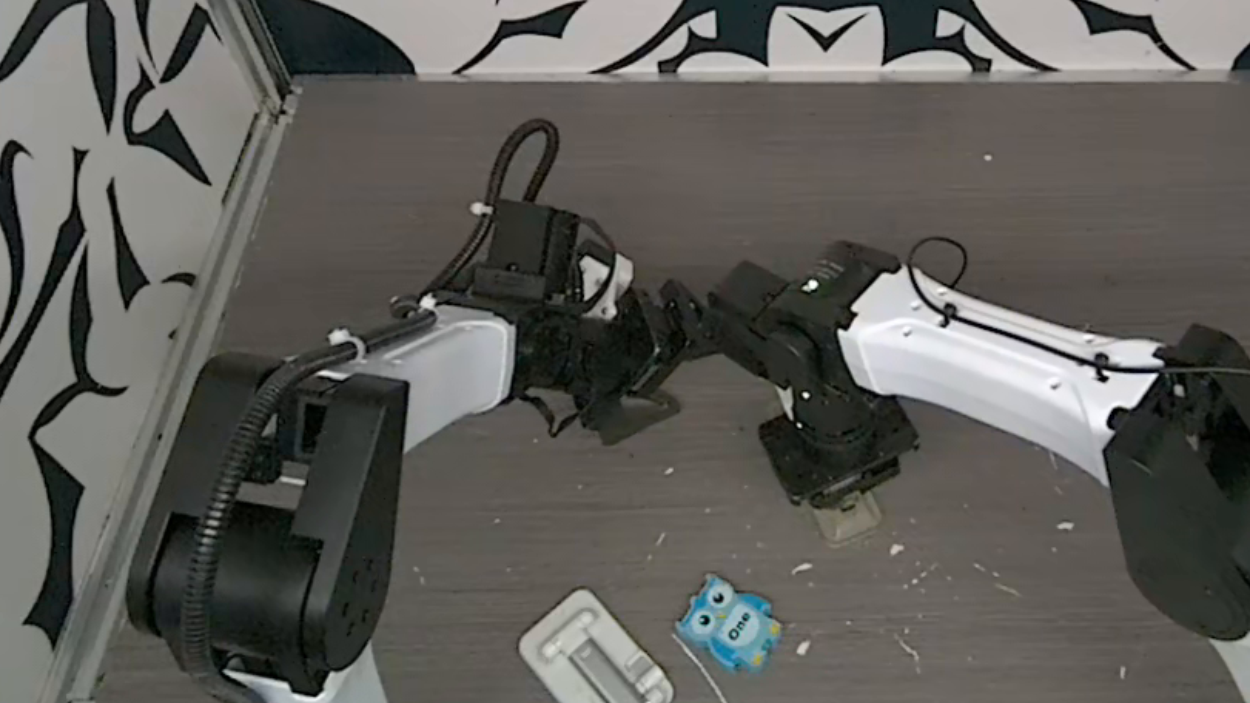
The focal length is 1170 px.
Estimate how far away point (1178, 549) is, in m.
0.541
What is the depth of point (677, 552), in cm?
90.8
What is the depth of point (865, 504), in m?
0.913
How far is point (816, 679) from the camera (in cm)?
85.0
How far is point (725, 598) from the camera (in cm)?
86.7
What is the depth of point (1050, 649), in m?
0.860
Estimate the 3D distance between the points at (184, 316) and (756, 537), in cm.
60.0
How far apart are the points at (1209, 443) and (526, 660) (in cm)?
51.8
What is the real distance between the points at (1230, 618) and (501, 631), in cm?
53.9
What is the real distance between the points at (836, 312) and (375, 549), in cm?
27.4
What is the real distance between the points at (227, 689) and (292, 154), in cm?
77.0
